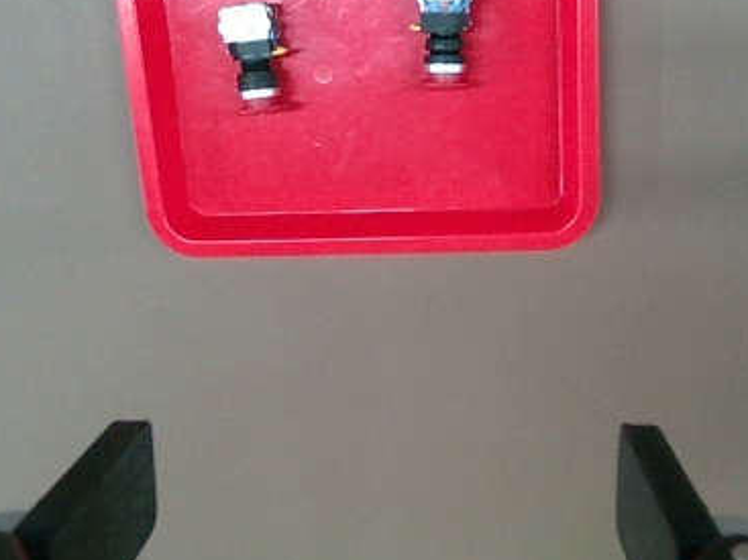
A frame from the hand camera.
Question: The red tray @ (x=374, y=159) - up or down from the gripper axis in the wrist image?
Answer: up

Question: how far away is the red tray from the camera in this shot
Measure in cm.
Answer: 59.7

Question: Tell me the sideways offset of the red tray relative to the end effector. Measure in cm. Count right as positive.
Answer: -3.8

